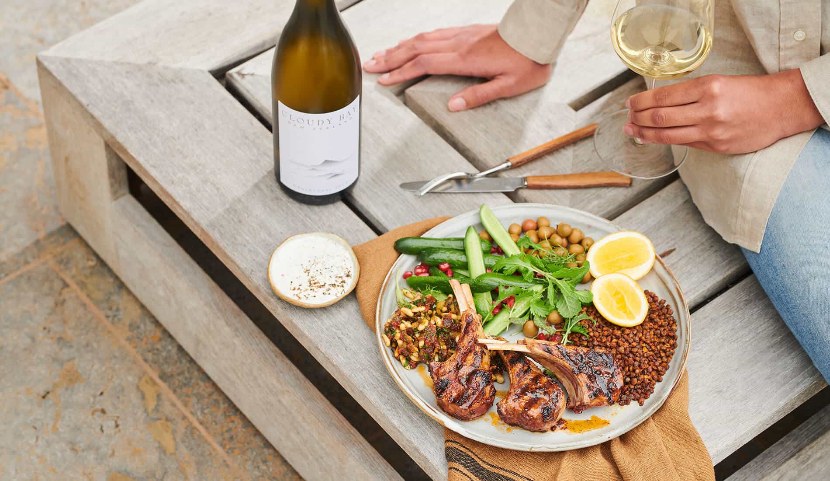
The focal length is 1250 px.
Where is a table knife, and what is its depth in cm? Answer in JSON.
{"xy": [525, 182], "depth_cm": 125.6}
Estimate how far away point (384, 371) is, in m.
1.12
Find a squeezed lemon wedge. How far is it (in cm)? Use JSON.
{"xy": [622, 255], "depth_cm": 115.5}
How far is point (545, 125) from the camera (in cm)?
133.1
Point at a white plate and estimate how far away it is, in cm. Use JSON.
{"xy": [510, 433], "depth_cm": 106.3}
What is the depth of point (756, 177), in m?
1.18
